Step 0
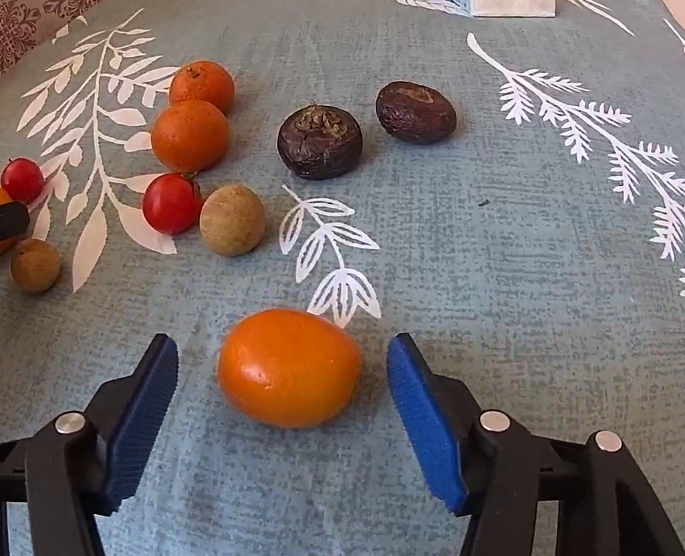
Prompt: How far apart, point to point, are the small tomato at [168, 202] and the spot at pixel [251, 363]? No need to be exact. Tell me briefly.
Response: It's about 4 in.

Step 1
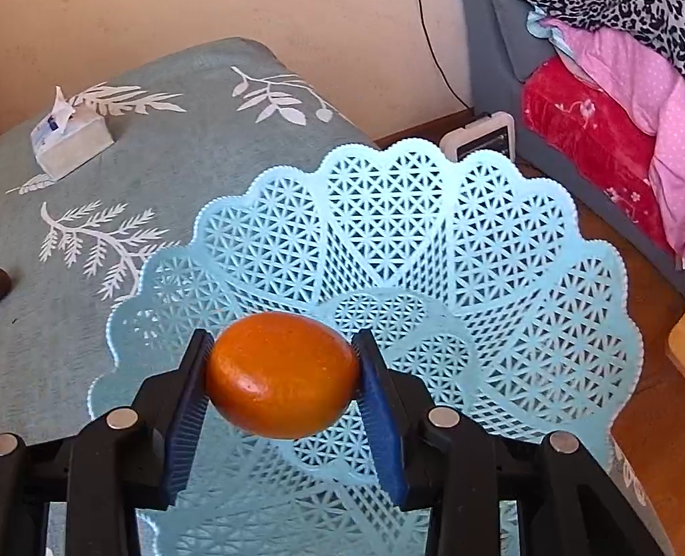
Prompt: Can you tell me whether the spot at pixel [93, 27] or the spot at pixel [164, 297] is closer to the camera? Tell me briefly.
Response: The spot at pixel [164, 297], by the look of it.

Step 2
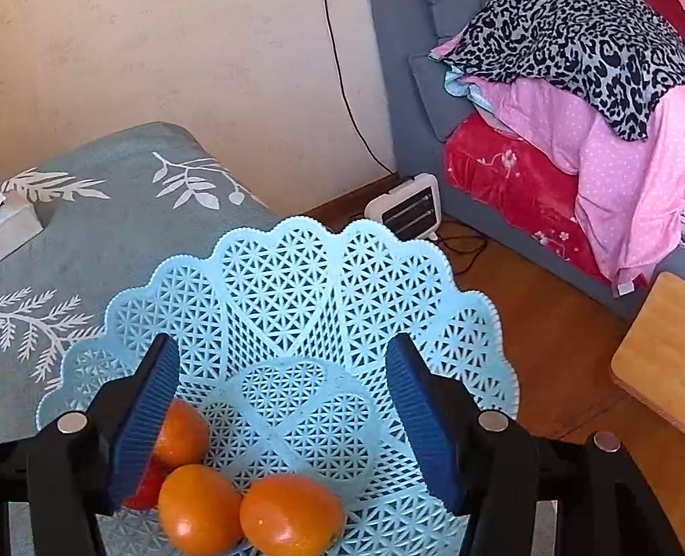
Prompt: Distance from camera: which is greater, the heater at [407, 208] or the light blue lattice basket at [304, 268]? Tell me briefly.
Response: The heater is more distant.

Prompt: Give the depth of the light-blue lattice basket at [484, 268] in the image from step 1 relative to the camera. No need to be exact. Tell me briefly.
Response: It's roughly 8 in from the lens.

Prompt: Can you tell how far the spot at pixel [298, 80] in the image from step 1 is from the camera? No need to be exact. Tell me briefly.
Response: It's about 17 in away.

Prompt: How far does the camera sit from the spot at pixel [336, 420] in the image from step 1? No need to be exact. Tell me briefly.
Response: Depth: 4 in.

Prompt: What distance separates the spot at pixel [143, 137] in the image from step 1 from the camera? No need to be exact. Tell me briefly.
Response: It's roughly 16 in from the lens.

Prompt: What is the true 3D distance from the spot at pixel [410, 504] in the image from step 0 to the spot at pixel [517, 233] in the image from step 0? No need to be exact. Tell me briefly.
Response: About 4 in.

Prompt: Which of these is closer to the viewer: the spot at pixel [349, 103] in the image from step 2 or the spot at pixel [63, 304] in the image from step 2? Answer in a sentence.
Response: I'd say the spot at pixel [63, 304] in the image from step 2.

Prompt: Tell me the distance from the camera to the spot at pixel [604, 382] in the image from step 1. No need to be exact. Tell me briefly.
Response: That's 4 in.

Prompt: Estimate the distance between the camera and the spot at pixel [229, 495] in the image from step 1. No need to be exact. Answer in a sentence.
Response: The camera is 6 in from the spot at pixel [229, 495] in the image from step 1.

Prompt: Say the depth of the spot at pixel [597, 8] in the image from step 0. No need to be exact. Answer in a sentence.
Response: The spot at pixel [597, 8] in the image from step 0 sits about 12 in away.

